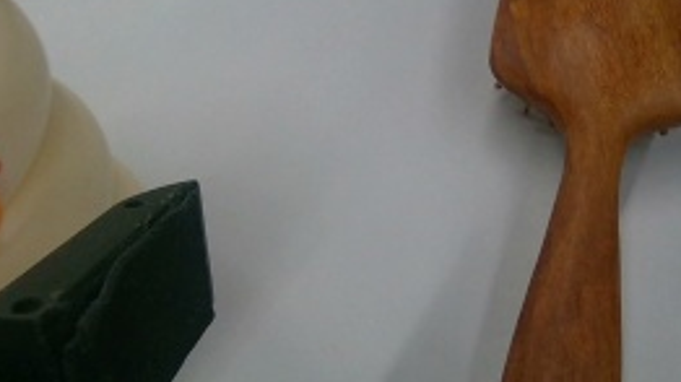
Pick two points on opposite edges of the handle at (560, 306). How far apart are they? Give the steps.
True size ≈ 2.6 cm
Edge pixels: (527, 306), (620, 307)
Size in the image = √((620 − 527)² + (307 − 306)²) = 93 px
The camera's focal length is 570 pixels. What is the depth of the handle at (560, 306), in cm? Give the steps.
Distance from the camera = focal length × true size ÷ size in the image = 570 × 2.6 ÷ 93 = 15.9 cm
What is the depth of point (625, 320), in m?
0.174
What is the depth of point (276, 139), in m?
0.222
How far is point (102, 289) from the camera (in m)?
0.067
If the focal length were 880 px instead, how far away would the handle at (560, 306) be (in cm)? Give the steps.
Distance from the camera = focal length × true size ÷ size in the image = 880 × 2.6 ÷ 93 = 24.6 cm
